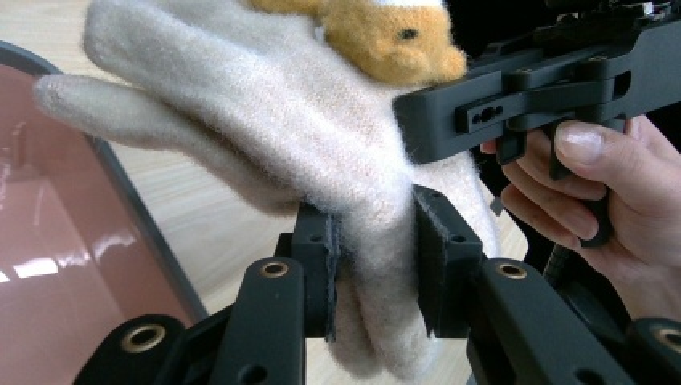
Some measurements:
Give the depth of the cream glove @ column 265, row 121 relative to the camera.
I'd estimate 9.8 centimetres.
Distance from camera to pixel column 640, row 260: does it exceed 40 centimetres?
no
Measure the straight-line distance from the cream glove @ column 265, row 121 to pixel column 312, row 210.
It's about 3.0 centimetres.
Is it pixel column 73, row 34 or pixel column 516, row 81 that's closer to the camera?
Pixel column 516, row 81 sits closer.
